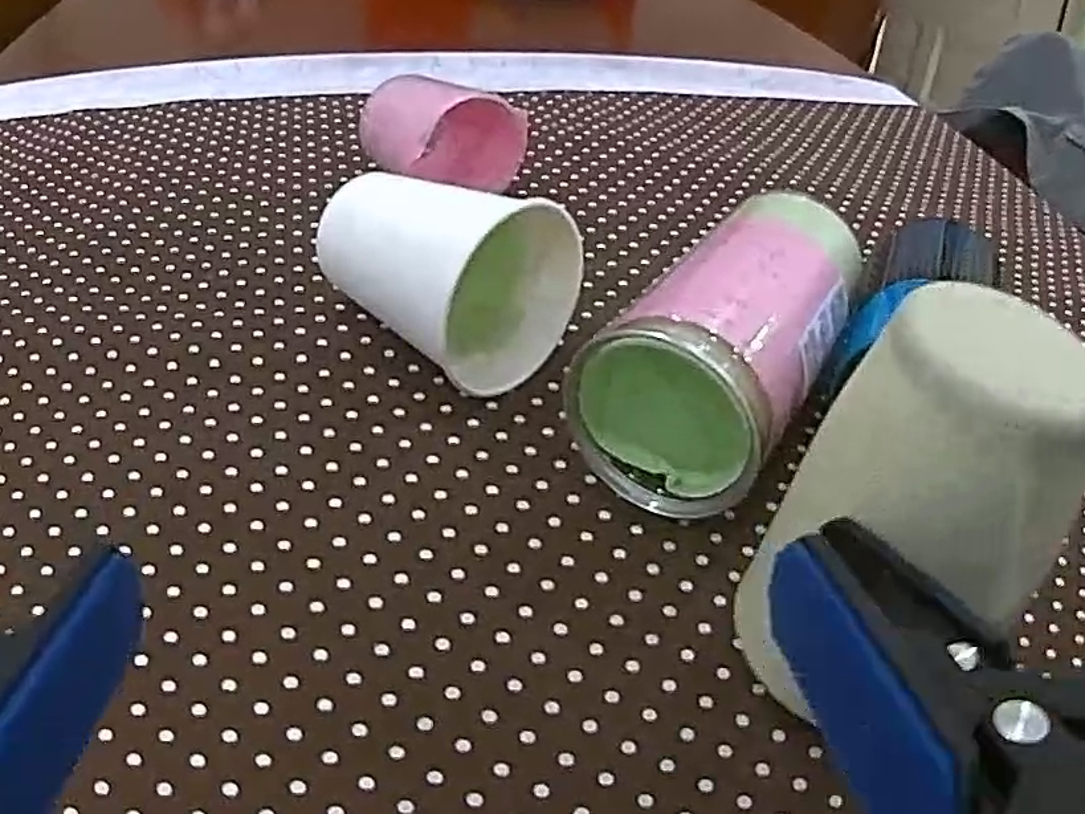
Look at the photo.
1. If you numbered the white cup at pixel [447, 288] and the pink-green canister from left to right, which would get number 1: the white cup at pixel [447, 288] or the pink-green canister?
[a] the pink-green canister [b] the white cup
b
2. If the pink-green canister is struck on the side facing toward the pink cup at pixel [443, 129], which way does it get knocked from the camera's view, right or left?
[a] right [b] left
a
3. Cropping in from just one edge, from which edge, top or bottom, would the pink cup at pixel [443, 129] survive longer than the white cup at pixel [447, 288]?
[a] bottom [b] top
a
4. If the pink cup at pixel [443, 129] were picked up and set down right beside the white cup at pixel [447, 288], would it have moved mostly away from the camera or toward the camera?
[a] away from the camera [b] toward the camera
b
